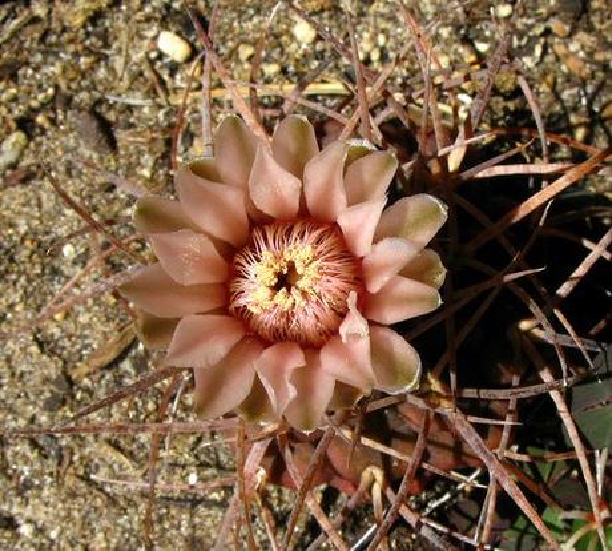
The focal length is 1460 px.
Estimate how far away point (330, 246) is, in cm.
19.9
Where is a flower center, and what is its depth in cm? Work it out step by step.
Pixel: (294, 281)
Endpoints: (242, 318), (345, 244)
Apparent size = √((345 − 242)² + (318 − 244)²) = 127 px
Real size ≈ 1.7 cm
Distance from the camera = focal length × real size / apparent size = 1460 × 1.7 / 127 = 19.5 cm
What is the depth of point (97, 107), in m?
0.282
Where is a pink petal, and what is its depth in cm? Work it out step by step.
Pixel: (170, 294)
Endpoints: (121, 286), (225, 302)
Apparent size = √((225 − 121)² + (302 − 286)²) = 105 px
Real size ≈ 1.4 cm
Distance from the camera = focal length × real size / apparent size = 1460 × 1.4 / 105 = 19.5 cm
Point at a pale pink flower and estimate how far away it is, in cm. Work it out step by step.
Pixel: (288, 274)
Endpoints: (123, 288), (439, 261)
Apparent size = √((439 − 123)² + (288 − 261)²) = 317 px
Real size ≈ 4.2 cm
Distance from the camera = focal length × real size / apparent size = 1460 × 4.2 / 317 = 19.3 cm
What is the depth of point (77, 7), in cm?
28.6
